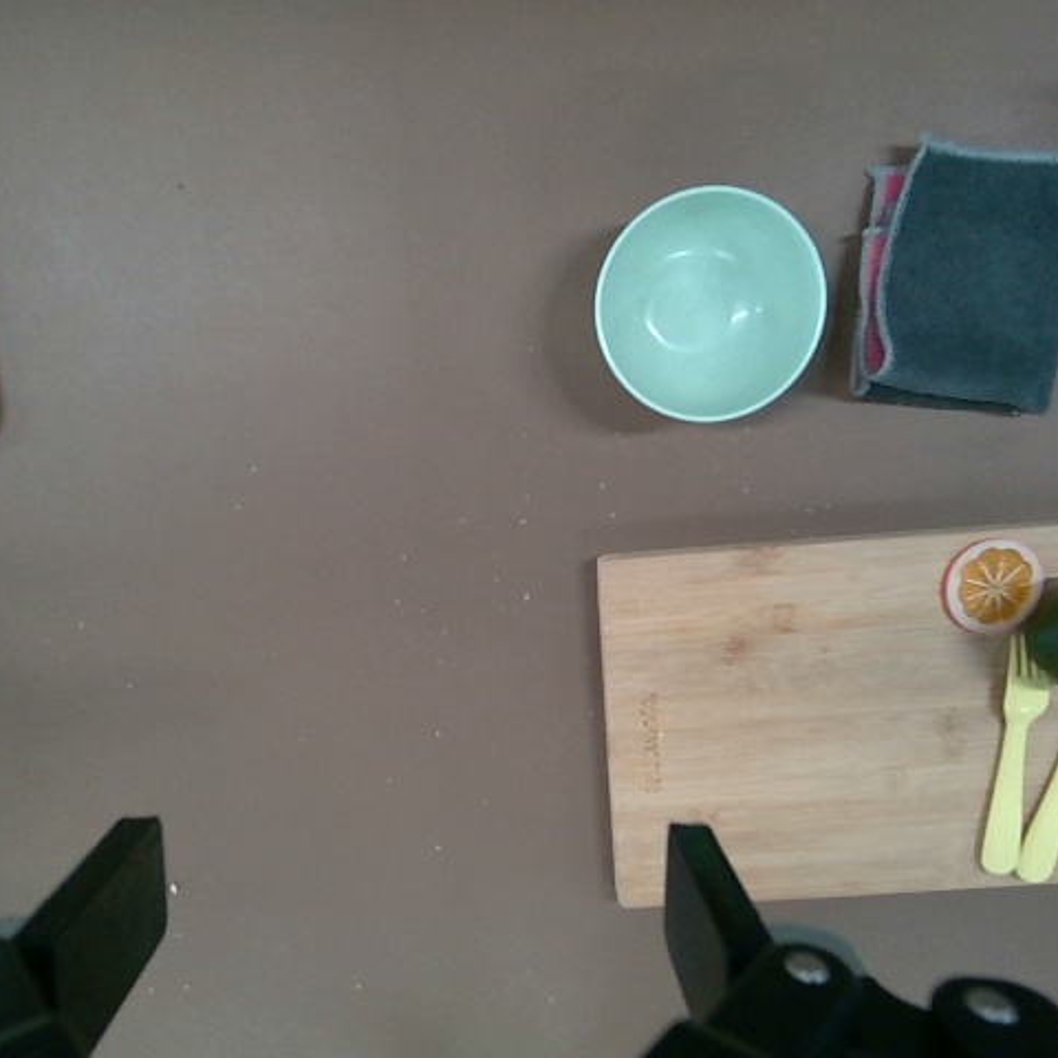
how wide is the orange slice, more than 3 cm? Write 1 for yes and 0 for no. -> 1
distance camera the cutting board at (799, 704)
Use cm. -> 53
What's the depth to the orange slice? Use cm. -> 50
